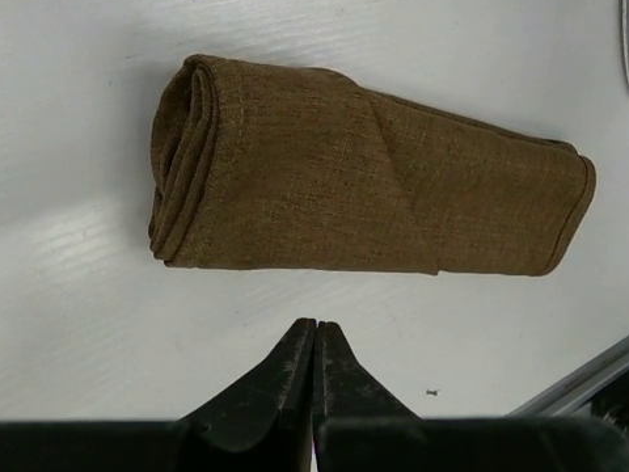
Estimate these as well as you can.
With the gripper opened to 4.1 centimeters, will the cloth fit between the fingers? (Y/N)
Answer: N
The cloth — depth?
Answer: approximately 20.8 centimeters
